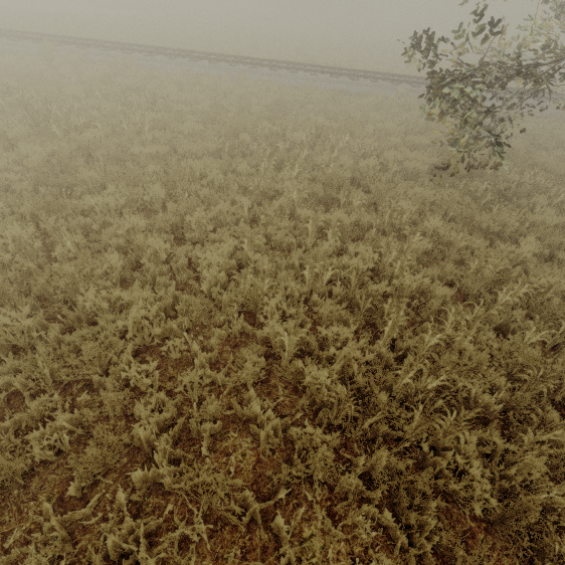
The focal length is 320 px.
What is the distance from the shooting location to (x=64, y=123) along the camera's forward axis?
30.0 ft

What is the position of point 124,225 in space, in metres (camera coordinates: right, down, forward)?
(-3.00, -1.08, 5.99)

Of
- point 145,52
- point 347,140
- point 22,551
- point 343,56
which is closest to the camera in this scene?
point 22,551

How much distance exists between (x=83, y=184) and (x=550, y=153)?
49.5ft

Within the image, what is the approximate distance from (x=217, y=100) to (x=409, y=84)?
10797 mm

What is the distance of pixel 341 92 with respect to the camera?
15757mm

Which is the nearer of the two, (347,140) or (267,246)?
(267,246)

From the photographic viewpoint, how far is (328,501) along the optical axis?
11.3 feet

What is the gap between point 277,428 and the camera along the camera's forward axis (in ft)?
12.2

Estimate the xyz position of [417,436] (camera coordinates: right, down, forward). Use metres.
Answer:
(1.56, 1.78, 3.83)

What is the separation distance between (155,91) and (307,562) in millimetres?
13833

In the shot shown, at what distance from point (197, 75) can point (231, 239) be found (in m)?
12.4

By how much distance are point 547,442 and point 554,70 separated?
25.8ft

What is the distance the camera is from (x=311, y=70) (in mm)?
16883

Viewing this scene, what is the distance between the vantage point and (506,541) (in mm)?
3355

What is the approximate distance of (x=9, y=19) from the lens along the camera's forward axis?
22793mm

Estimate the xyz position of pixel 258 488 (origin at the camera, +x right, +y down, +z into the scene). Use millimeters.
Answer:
(-253, 2156, 3450)

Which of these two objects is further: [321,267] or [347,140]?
[347,140]

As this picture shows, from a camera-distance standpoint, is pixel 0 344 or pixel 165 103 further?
pixel 165 103

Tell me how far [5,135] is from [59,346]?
777 centimetres

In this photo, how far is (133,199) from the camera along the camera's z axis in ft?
22.1

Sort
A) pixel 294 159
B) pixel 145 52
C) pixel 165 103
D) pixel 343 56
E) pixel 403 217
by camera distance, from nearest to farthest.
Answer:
pixel 403 217
pixel 294 159
pixel 165 103
pixel 145 52
pixel 343 56

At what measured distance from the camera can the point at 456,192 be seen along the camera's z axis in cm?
764
